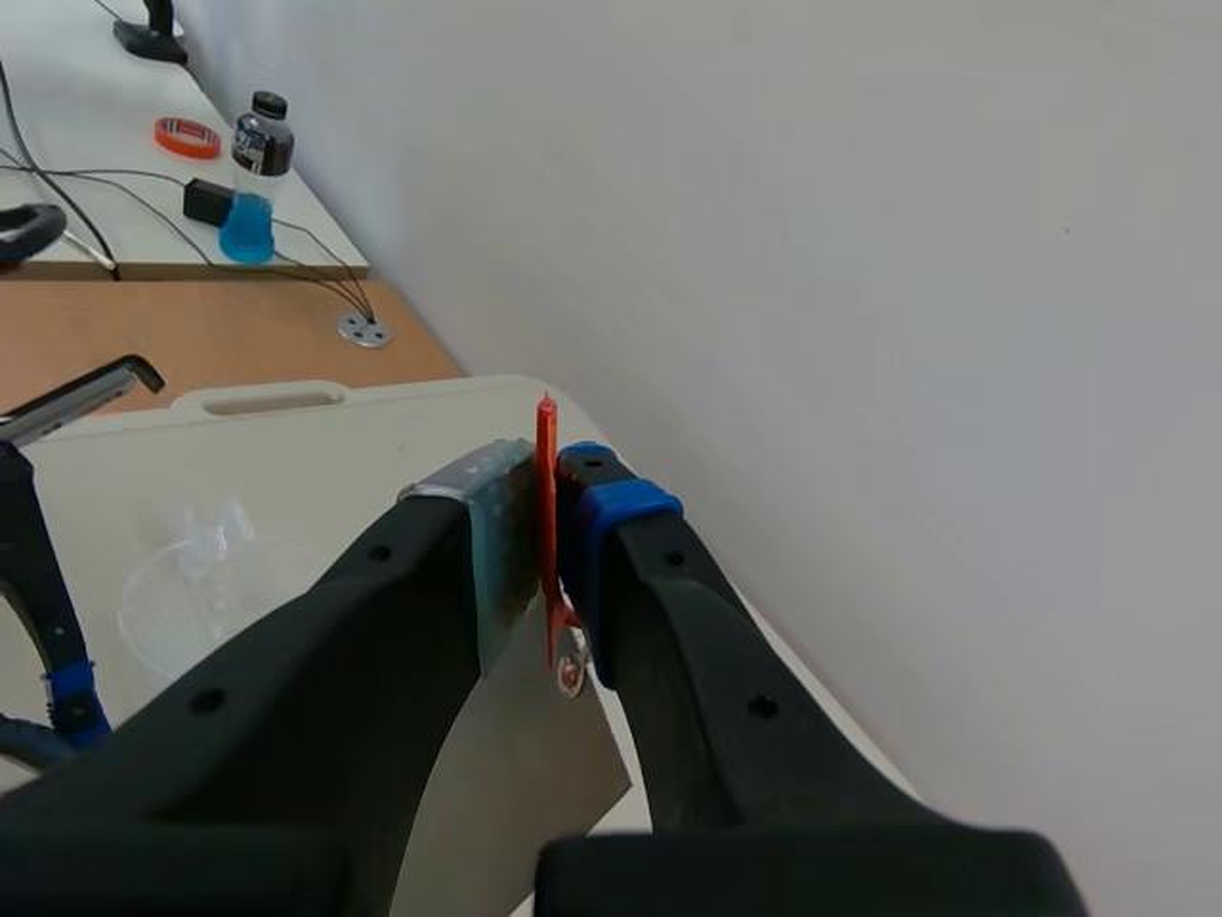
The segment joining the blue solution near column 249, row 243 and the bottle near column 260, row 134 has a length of 16 cm.
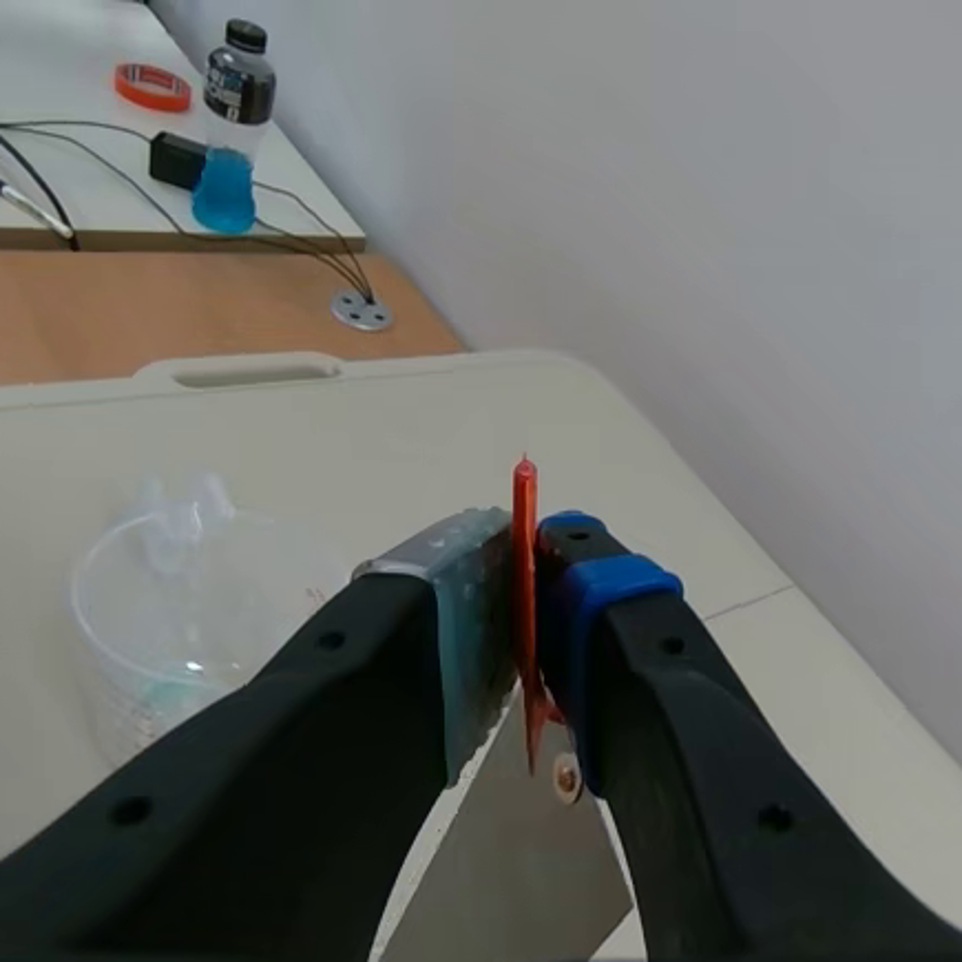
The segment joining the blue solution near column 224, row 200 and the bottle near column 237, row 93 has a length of 13 cm.
